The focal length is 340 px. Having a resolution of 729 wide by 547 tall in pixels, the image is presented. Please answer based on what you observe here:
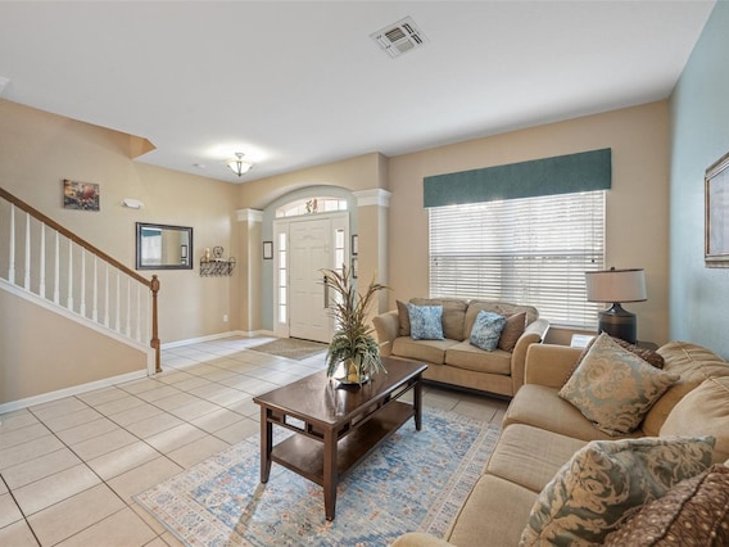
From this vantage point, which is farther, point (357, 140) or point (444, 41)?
point (357, 140)

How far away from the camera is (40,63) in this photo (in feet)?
8.47

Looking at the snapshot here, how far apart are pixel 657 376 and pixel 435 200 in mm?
3154

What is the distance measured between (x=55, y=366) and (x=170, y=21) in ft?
10.9

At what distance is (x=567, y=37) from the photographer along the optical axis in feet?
7.89

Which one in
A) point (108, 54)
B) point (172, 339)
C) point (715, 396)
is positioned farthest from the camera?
point (172, 339)

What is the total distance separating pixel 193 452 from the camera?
7.88 feet

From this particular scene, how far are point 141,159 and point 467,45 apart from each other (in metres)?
4.65

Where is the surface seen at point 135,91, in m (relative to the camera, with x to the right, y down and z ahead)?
(-2.07, -1.64, 3.02)

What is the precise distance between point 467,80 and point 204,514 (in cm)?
358

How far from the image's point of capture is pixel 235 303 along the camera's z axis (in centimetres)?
642

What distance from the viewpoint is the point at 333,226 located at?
5.56 m

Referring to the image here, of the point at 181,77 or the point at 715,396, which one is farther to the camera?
the point at 181,77

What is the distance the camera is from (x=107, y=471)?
2162mm

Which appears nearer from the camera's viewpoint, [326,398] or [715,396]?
[715,396]

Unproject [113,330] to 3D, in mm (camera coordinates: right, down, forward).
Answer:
(-2793, 635, 3708)

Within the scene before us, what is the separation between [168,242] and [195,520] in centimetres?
458

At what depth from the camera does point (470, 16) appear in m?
2.18

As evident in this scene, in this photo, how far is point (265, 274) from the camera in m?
6.53

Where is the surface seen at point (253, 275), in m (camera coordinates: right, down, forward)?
(-2.11, 0.04, 6.40)

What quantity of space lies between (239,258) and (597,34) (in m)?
5.85

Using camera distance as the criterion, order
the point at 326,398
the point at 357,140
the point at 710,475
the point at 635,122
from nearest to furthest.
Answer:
the point at 710,475, the point at 326,398, the point at 635,122, the point at 357,140

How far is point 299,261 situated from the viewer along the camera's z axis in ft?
19.8
